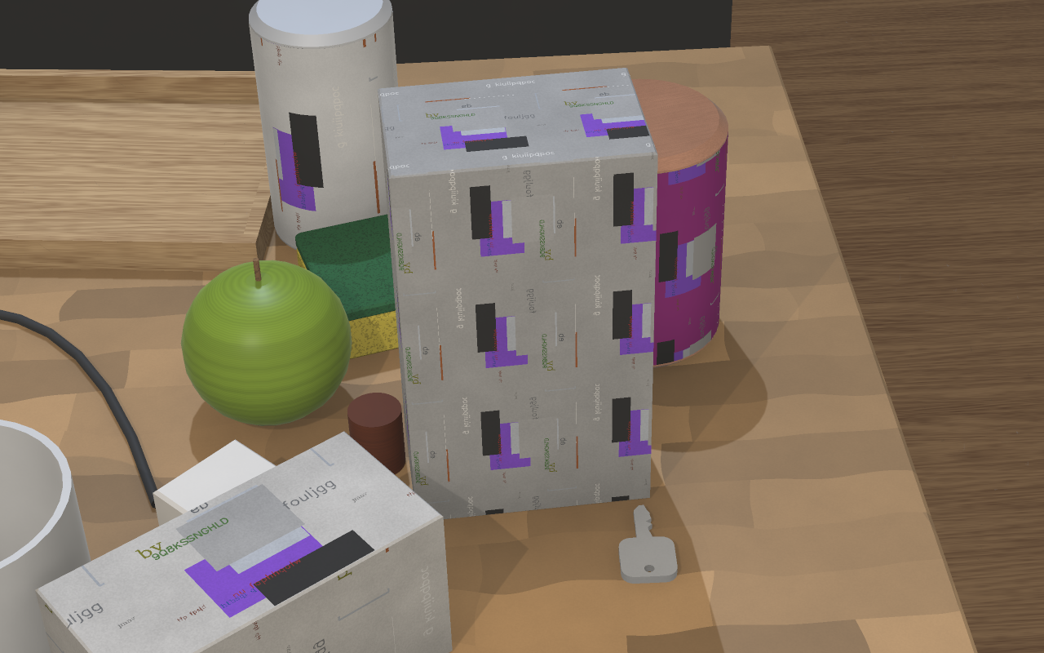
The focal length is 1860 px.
The nearer to the camera, of the point at (970, 26) and the box at (524, 288), is the box at (524, 288).
In the comparison between the can at (323, 108) and the key at (647, 553), the closer to the camera is the key.
Along the camera's viewing axis, the point at (91, 549) is 29 in out.
Relative to the camera, the cap at (378, 428) sits at a depth of 30 in.
The direct distance between the box at (524, 288) and the key at (647, 553) works out to 5 in.
The direct distance between the point at (667, 646) and the can at (323, 108) works out to 12 in.
The 3D distance between the point at (970, 26) and the cap at (378, 428) comes to 97 in.
